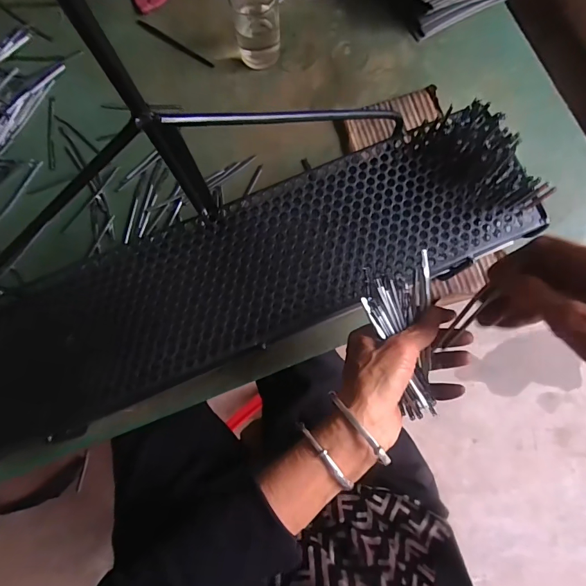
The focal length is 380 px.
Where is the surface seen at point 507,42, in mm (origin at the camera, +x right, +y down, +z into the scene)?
(290, -338, 519)

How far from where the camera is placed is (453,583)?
1.134 feet

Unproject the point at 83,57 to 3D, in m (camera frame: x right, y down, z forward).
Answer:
(-0.273, -0.307, 0.501)

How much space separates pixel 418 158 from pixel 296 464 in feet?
1.013

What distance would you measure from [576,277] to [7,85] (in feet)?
2.178

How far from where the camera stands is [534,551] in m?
0.944

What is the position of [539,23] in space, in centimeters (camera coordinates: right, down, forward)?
(77.6, -84.8, 121.1)

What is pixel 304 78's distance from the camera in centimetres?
51.0

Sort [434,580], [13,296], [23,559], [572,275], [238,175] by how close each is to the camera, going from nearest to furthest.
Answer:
1. [572,275]
2. [434,580]
3. [13,296]
4. [238,175]
5. [23,559]

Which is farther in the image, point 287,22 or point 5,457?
point 287,22

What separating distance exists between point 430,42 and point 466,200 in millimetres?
284

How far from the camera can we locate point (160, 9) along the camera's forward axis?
20.60 inches

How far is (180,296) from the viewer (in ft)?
1.206

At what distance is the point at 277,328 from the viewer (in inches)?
14.36

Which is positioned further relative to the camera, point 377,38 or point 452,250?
point 377,38

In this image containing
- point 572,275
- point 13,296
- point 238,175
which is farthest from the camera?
point 238,175

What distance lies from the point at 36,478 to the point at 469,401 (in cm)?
113.8

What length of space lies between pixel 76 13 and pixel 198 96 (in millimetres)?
372

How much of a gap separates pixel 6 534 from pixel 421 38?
1.375 meters

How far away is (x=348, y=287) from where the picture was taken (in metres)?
0.366

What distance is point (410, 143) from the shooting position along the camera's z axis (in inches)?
15.35

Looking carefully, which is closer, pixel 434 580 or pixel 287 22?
pixel 434 580

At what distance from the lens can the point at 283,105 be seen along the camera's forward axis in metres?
0.501
